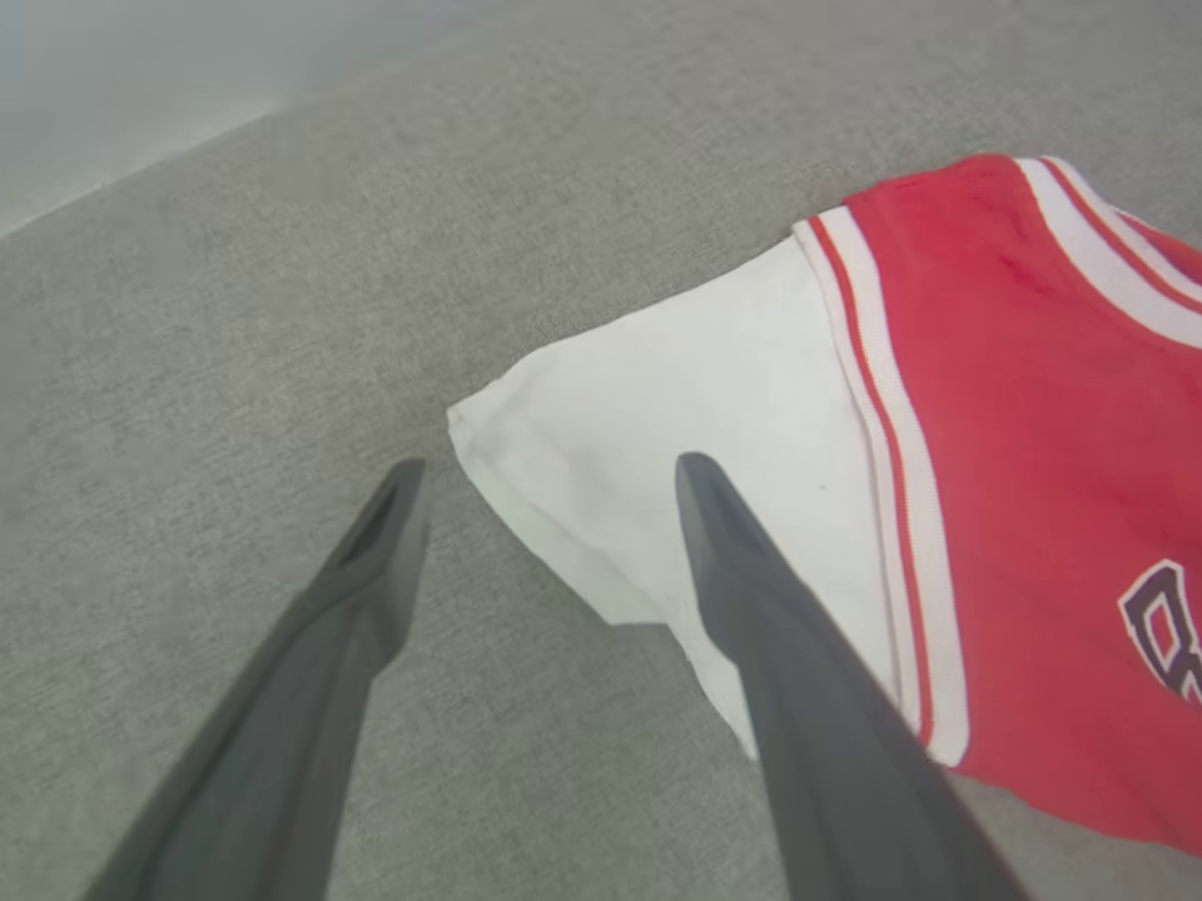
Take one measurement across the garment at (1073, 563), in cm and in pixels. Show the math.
True span ≈ 20.3 cm
Edge pixels: (1073, 170), (1073, 820)
Apparent span = 820 − 170 = 650 px
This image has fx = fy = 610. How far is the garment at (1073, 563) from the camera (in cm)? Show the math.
Depth = focal length × true span ÷ apparent span = 610 × 20.3 ÷ 650 = 19.1 cm
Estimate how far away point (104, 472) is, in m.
0.177
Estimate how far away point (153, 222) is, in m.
0.203
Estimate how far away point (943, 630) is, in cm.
17.2
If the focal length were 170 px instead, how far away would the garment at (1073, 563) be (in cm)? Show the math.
Depth = focal length × true span ÷ apparent span = 170 × 20.3 ÷ 650 = 5.3 cm
